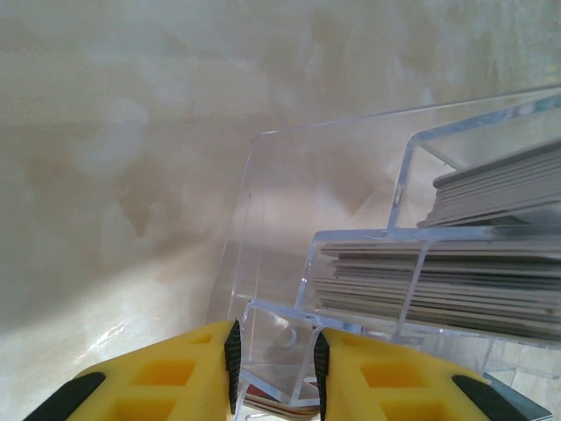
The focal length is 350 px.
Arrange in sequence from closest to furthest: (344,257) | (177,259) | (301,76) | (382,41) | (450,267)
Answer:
(450,267), (344,257), (177,259), (301,76), (382,41)

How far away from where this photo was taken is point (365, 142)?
0.528 ft

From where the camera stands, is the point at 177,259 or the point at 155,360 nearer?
the point at 155,360

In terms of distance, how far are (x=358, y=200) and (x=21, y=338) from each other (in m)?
0.135

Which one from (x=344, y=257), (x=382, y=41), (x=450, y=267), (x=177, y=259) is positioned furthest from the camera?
(x=382, y=41)

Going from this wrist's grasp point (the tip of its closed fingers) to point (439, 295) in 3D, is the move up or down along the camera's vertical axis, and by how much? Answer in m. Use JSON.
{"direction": "up", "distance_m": 0.018}

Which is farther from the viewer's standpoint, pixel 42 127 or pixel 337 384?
pixel 42 127

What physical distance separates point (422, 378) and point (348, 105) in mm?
118

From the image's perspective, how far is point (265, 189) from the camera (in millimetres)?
133

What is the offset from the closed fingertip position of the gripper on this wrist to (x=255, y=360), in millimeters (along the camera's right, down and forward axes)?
(-8, 25, 43)

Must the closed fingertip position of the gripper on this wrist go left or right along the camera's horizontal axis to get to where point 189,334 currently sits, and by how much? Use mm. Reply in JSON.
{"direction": "left", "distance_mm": 21}

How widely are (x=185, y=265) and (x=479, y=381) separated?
89 mm

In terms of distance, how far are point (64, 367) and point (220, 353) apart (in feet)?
0.194

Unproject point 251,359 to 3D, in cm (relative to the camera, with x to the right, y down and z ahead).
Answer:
(-0.9, 5.8, 13.6)

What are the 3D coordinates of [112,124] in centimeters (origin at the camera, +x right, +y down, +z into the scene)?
(-4.8, -2.6, 10.1)

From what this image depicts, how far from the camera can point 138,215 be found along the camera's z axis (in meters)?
0.108

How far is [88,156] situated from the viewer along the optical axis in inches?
3.87

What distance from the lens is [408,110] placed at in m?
0.176

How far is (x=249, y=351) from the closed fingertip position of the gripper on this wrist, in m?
0.048

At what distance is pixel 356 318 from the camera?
0.273ft

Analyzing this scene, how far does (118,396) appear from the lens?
58mm

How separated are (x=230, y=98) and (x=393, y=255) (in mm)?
78

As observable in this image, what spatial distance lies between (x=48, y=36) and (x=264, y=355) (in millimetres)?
128

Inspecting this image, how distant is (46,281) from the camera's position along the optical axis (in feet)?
0.314

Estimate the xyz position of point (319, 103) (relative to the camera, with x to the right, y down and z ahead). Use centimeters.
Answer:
(1.9, -4.6, 14.3)

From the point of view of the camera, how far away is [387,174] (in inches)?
6.76

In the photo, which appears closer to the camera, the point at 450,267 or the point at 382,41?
the point at 450,267
